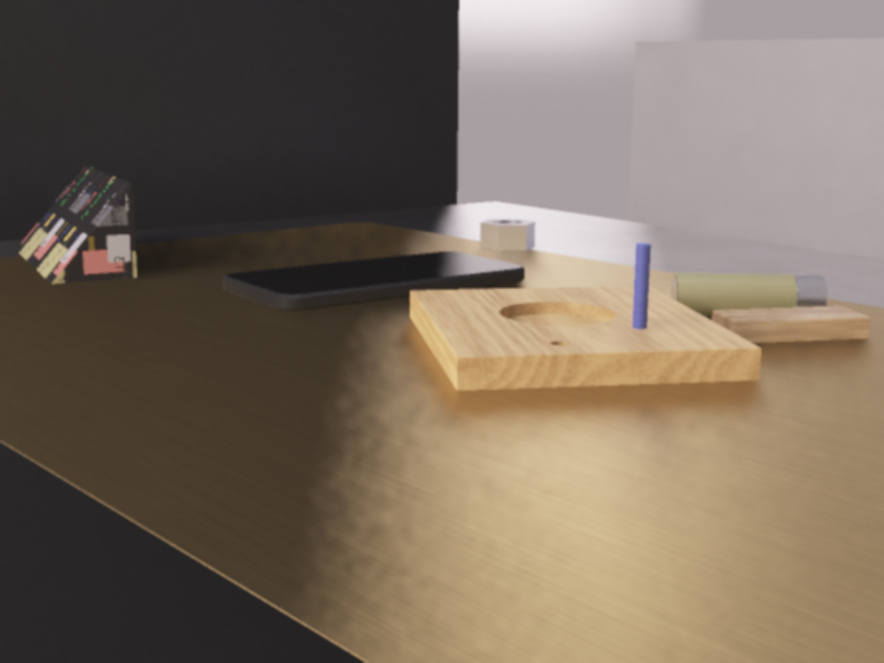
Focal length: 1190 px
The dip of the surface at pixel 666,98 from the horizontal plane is 90 deg.
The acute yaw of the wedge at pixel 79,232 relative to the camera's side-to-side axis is 63 deg.
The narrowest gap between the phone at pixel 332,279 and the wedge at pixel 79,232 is 6.4 cm.
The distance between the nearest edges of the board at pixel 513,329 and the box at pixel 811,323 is 1.3 cm.
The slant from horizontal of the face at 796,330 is 90 deg.
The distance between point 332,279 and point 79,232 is 15.8 cm.
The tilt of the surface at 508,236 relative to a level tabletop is 90 deg.
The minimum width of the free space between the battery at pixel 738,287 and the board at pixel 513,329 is 0.6 cm.
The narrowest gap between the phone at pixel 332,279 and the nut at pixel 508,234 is 6.0 cm.
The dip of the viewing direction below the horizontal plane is 13 deg.
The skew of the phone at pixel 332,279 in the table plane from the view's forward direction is 54 deg.
